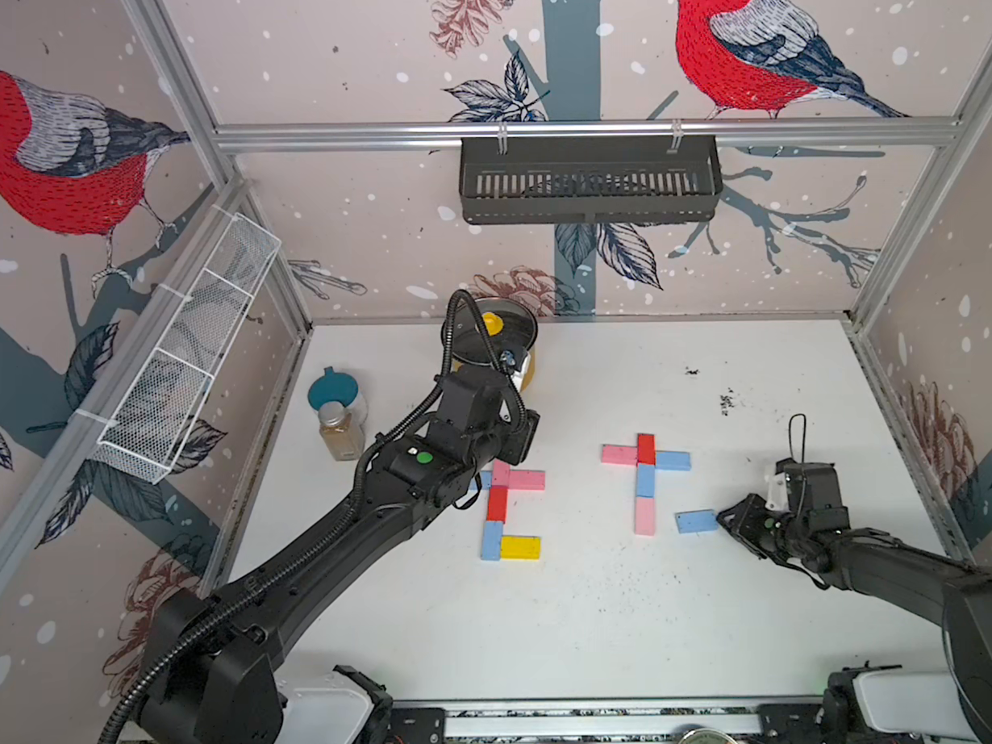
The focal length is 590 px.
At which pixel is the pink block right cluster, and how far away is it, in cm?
(610, 453), 101.5 cm
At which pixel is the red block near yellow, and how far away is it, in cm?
(646, 451), 101.9 cm
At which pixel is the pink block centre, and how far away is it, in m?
(519, 478), 0.980 m
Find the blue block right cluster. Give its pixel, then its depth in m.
(681, 461), 1.000 m
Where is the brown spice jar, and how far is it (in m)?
(342, 427), 0.963 m
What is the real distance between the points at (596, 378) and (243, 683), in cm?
82.7
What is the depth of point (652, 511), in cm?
94.9
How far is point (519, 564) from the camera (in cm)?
90.2
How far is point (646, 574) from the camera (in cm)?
88.8
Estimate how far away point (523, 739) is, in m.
0.762
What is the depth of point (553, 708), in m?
0.783
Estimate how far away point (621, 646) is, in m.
0.829
